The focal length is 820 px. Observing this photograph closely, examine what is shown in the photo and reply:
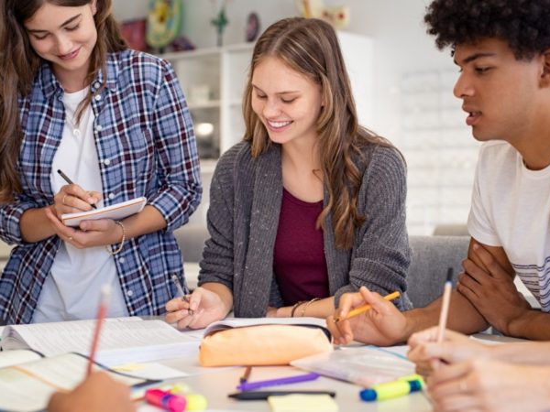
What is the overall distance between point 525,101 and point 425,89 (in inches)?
157

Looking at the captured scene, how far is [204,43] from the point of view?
6870 mm

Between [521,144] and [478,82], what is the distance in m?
0.14

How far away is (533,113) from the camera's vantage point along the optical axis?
1.48 meters

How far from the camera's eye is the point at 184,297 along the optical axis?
1649 mm

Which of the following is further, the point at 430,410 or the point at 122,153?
the point at 122,153

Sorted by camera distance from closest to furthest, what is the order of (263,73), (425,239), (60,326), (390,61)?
(60,326)
(263,73)
(425,239)
(390,61)

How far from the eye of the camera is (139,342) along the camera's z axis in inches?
55.4

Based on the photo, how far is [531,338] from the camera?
4.88ft

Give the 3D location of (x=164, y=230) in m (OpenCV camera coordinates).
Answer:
(-0.26, 0.06, 1.95)

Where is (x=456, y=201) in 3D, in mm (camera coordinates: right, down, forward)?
(1168, -27, 5248)

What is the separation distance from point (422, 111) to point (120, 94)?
3.74 metres

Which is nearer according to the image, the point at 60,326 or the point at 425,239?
the point at 60,326

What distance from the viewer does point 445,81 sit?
5.24 meters

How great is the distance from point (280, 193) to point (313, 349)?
67 cm

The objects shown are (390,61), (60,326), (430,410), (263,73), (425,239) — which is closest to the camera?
(430,410)

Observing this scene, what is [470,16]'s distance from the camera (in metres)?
1.48

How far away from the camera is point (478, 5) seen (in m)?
1.48

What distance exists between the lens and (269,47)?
6.18ft

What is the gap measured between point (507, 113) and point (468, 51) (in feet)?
0.45

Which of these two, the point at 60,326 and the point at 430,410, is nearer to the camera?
the point at 430,410

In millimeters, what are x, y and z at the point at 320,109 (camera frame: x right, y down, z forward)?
(107, -228, 1928)

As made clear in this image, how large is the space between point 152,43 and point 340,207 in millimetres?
5458
